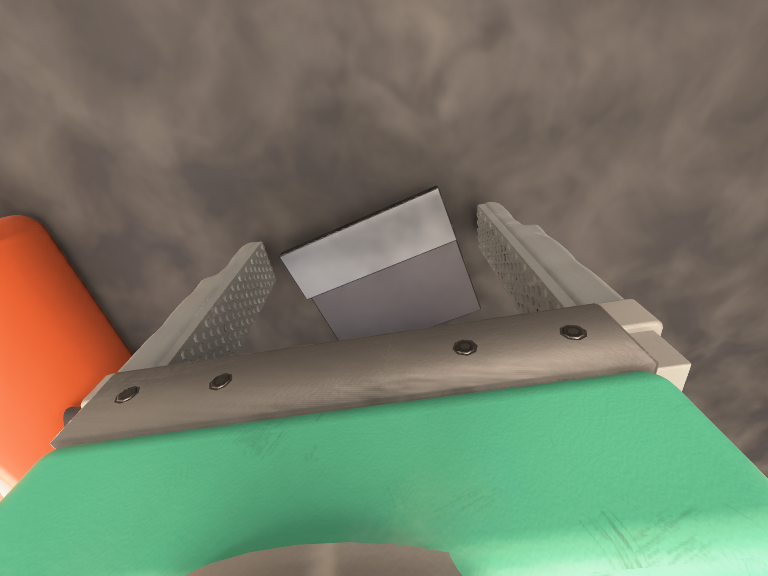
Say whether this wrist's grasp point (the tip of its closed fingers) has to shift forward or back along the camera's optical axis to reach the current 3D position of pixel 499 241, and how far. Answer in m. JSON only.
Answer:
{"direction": "back", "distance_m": 0.040}

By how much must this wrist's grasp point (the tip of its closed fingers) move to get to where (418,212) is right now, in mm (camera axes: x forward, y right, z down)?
(-10, 24, -15)

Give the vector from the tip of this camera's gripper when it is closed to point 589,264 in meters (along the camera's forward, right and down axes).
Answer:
(0.024, 0.128, 0.009)

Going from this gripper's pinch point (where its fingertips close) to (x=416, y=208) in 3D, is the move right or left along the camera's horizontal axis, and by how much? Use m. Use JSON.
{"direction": "right", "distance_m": 0.023}

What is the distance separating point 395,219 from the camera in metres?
0.176

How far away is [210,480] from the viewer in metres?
0.052

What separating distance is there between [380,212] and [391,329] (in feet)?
0.253

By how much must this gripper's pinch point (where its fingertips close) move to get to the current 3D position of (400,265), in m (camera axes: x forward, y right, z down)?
(0.012, 0.016, 0.010)

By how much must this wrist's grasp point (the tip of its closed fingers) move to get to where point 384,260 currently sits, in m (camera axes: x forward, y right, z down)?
(0.003, 0.007, 0.008)

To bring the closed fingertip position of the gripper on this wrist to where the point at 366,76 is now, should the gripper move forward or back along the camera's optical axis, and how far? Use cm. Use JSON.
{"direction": "back", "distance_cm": 2.5}

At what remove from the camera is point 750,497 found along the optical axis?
0.039m

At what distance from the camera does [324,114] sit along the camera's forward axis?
0.545 ft

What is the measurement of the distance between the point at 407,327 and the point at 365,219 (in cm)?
7.6

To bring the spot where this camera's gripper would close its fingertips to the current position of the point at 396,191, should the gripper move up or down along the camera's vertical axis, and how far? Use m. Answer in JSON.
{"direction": "up", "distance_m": 0.028}

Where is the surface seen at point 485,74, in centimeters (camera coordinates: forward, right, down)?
(15.9, 4.6, -9.7)

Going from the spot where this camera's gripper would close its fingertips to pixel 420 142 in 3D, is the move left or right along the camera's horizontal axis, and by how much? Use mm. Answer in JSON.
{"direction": "right", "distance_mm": 25}

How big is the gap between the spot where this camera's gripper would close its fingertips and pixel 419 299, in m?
0.047

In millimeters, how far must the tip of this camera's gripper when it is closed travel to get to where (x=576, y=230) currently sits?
116

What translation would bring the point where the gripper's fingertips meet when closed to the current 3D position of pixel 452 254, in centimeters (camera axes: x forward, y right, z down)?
(0.9, 4.4, 0.4)

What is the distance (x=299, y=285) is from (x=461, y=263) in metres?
0.091
